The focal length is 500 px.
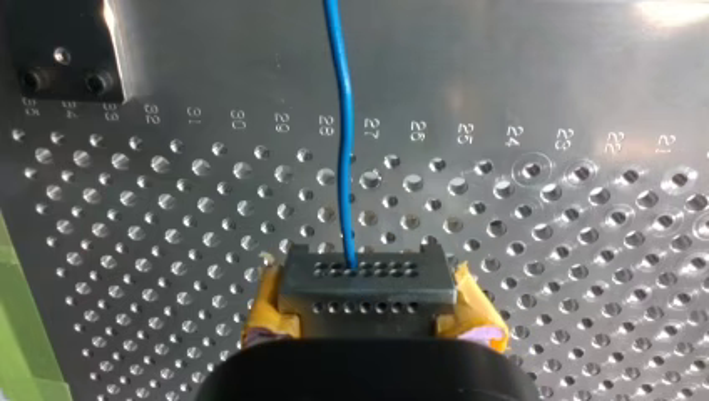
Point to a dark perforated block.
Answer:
(368,288)

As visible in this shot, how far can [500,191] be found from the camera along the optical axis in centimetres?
22.4

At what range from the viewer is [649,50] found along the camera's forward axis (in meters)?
0.189

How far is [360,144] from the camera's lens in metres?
0.222

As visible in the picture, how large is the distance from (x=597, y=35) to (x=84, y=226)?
0.255 meters

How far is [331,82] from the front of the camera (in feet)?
0.692

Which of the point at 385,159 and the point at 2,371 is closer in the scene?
the point at 385,159

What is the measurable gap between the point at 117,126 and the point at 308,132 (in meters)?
0.090

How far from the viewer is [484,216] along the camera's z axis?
231 mm

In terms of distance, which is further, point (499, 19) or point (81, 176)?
point (81, 176)

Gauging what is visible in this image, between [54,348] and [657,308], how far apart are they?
341 millimetres

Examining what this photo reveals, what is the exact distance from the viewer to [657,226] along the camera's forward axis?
0.222m

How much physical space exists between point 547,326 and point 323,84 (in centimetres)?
16.3

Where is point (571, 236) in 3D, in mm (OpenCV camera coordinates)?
(98, 10, 230)

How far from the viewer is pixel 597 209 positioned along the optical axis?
22.2cm

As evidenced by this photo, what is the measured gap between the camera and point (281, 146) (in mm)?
228

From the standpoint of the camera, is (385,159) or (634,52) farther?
(385,159)

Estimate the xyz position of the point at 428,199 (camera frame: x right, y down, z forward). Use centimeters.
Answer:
(3.3, -0.7, 23.1)
